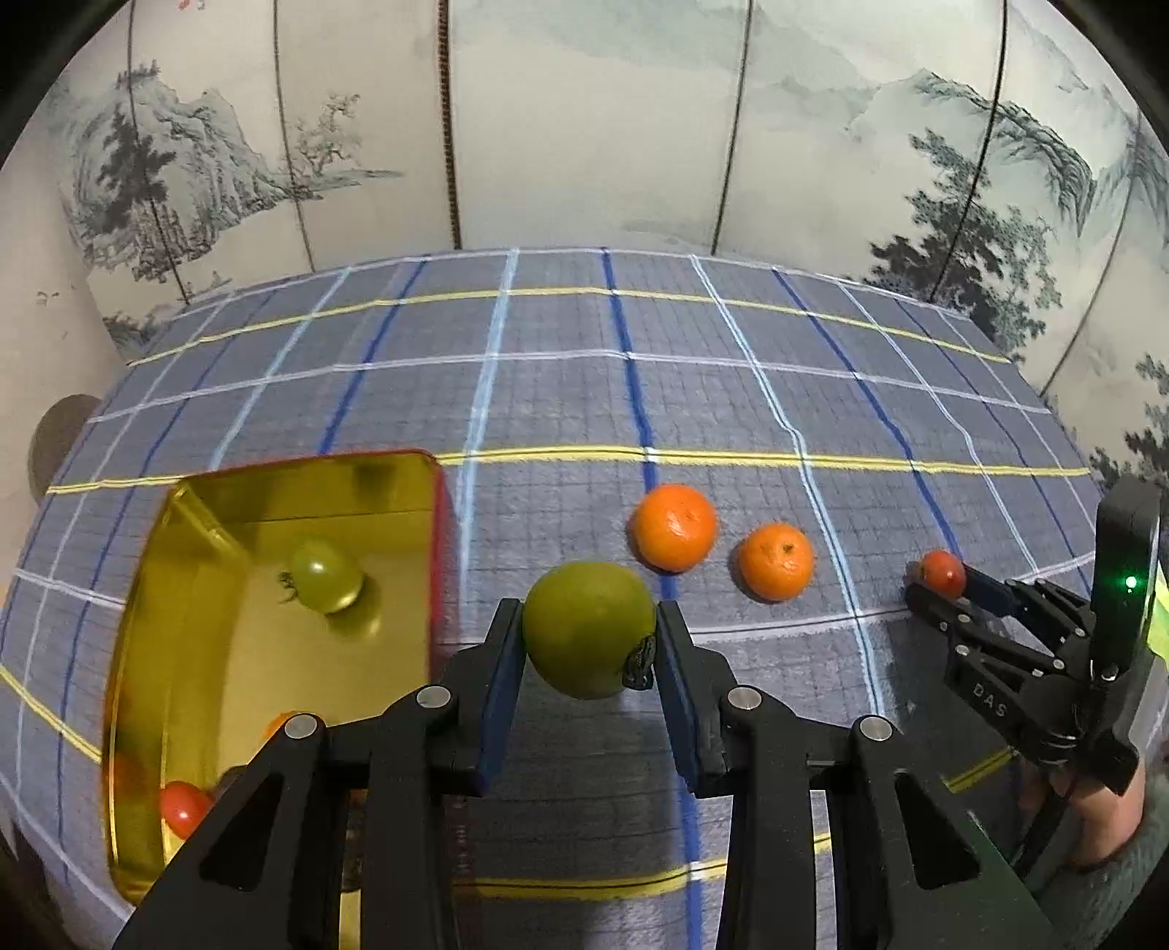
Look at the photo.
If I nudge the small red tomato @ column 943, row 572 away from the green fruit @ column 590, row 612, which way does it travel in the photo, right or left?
right

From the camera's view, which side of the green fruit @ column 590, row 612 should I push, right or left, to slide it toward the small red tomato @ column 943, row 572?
left

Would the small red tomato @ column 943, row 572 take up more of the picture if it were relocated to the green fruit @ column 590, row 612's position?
yes

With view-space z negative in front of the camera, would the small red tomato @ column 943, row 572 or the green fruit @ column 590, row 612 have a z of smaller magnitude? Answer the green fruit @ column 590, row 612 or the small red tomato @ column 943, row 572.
the green fruit

